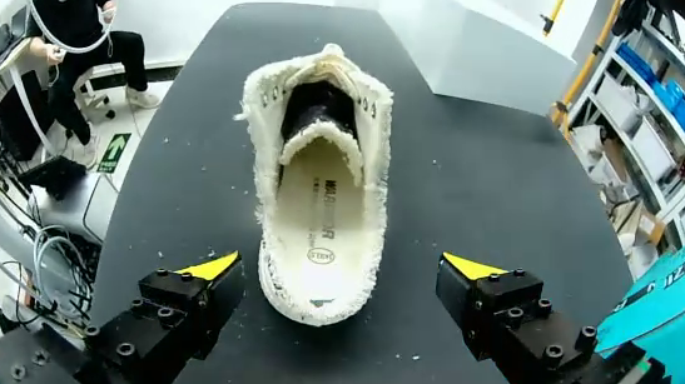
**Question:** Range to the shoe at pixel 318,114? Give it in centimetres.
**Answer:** 17.8 centimetres.

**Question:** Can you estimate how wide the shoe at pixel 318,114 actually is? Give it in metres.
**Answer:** 0.076 metres.

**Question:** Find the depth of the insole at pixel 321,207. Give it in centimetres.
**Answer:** 18.8 centimetres.

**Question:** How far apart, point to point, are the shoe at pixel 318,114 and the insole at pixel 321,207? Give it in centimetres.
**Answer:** 6.5 centimetres.

